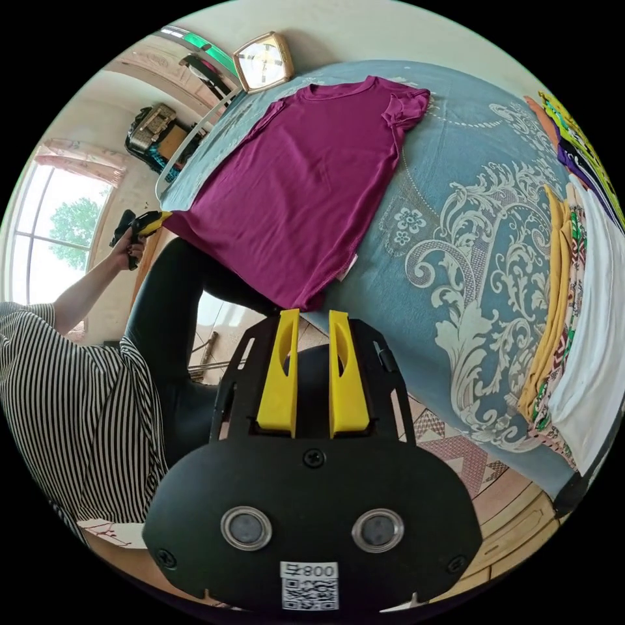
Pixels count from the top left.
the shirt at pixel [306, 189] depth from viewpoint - 11 in
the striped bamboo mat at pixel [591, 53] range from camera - no striped bamboo mat in this image
